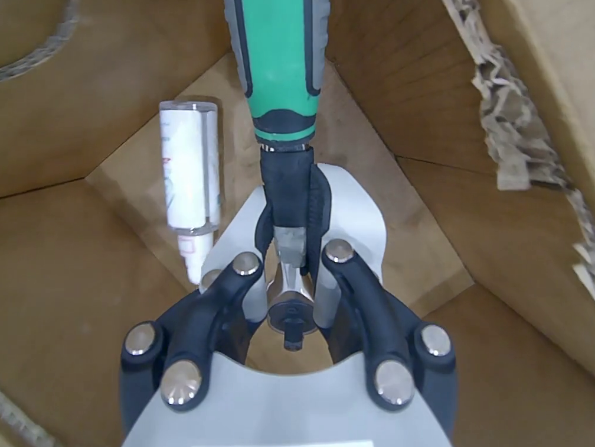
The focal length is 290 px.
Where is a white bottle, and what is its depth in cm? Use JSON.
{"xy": [188, 123], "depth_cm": 19.8}
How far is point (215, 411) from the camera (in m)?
0.06
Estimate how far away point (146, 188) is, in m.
0.25
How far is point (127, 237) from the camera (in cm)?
24.6
